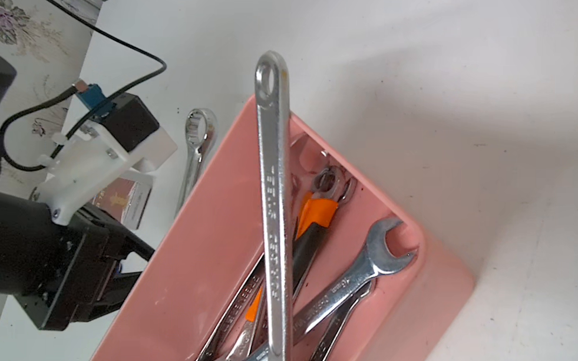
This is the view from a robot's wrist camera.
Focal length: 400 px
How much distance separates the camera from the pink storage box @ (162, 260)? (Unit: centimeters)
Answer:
approx. 29.7 cm
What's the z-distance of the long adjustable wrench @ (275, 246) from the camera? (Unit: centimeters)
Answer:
approx. 23.3 cm
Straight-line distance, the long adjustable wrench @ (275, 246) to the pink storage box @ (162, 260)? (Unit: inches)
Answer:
approx. 4.0 in
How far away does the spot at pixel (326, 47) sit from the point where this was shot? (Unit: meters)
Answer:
approx. 0.358 m
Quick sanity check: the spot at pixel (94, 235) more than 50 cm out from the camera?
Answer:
no
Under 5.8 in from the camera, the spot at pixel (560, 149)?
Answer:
no
